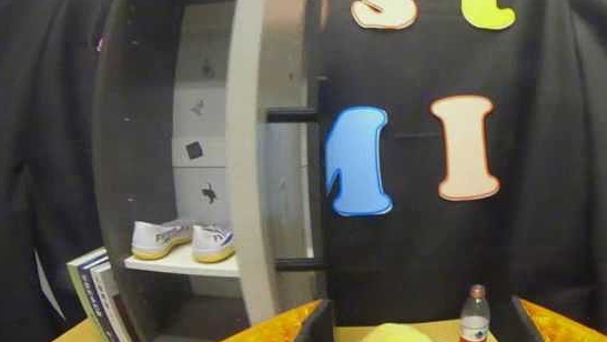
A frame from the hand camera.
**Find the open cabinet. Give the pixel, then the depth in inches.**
(154, 116), 29 inches

